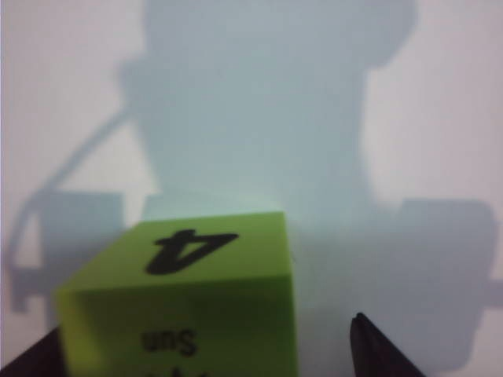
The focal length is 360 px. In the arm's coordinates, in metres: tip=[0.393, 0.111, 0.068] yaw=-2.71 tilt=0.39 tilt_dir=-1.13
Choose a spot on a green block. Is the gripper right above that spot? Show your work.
Green block: at (187, 298)
Going straight down, the gripper lands at: (222, 326)
Offset right in the image ≈ -0.005 m
Offset up in the image ≈ 0.018 m
Image right, in the arm's axes = (cos(yaw), sin(yaw)) = (cos(-2.71), sin(-2.71)) = (-0.908, -0.418)
Image up, in the arm's axes = (-sin(yaw), cos(yaw)) = (0.418, -0.908)
Move = offset right · image right + offset up · image up = -0.005 · (-0.908, -0.418) + 0.018 · (0.418, -0.908) = (0.012, -0.014) m
New position = tip + move = (0.393, 0.111) + (0.012, -0.014) = (0.405, 0.097) m
Distance to move = √(0.012² + (-0.014)²) = 0.018 m
Lined up (within 0.02 m)? 0.018 < 0.02, so yes
